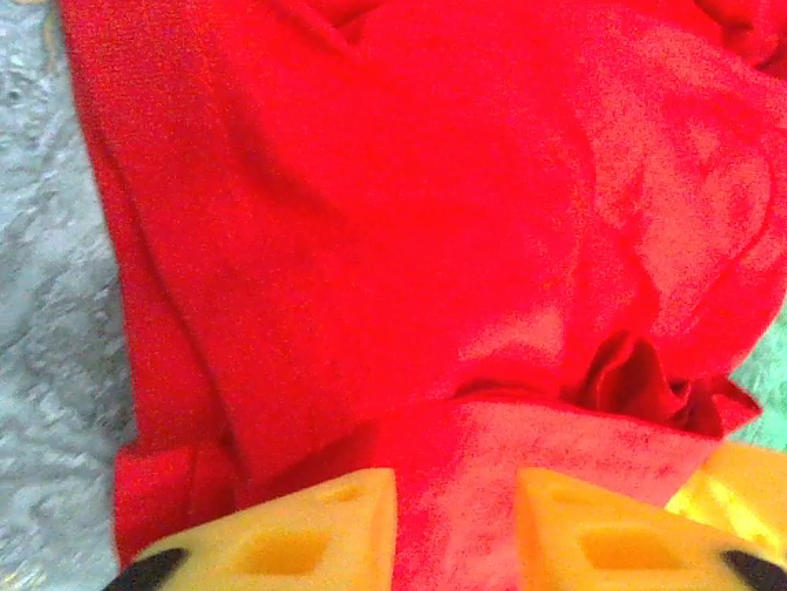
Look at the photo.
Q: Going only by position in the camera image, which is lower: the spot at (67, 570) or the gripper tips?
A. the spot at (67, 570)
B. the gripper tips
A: A.
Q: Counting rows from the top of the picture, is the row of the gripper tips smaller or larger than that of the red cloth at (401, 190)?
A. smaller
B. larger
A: B.
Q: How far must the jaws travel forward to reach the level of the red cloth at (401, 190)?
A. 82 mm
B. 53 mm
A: B.
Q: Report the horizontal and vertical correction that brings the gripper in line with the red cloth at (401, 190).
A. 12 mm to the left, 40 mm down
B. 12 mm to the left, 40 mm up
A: B.
